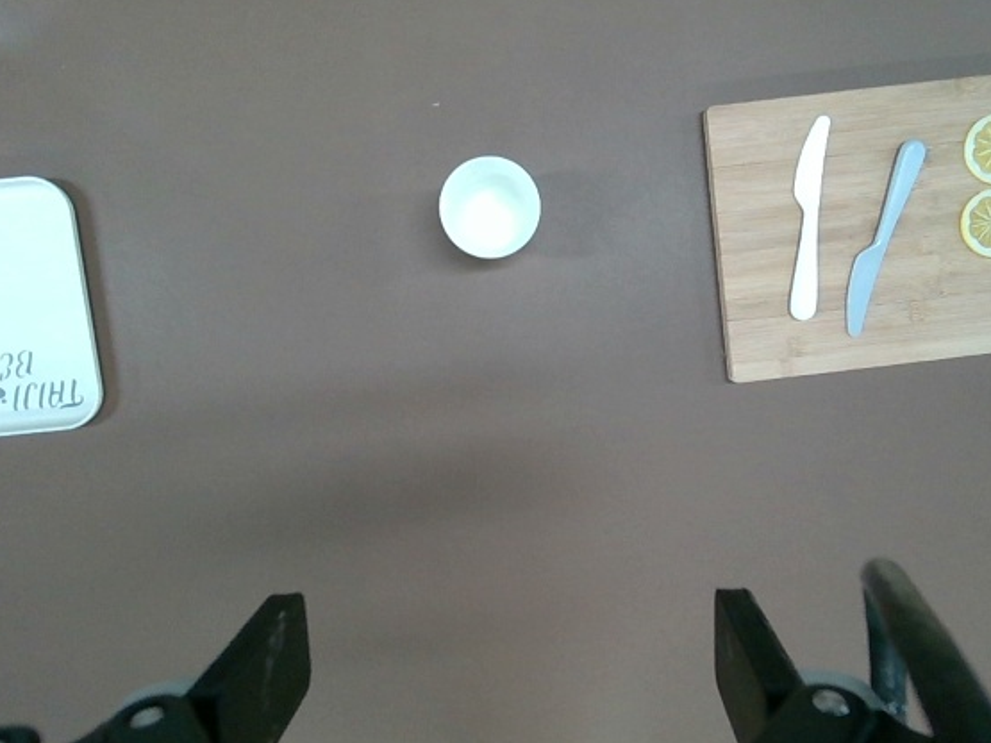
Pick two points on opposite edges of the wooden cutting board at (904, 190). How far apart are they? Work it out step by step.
Real size ≈ 23.9 cm
Opposite edges: (893, 86), (922, 359)
Apparent size = sqrt((922 - 893)^2 + (359 - 86)^2) = 275 px
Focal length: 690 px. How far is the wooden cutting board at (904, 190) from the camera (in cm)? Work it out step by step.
Distance = focal length * real size / apparent size = 690 * 23.9 / 275 = 60.0 cm
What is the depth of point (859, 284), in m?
0.60
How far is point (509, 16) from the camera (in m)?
0.59
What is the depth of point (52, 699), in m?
0.64
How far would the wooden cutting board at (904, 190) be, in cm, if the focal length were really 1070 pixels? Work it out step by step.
Distance = focal length * real size / apparent size = 1070 * 23.9 / 275 = 93.0 cm
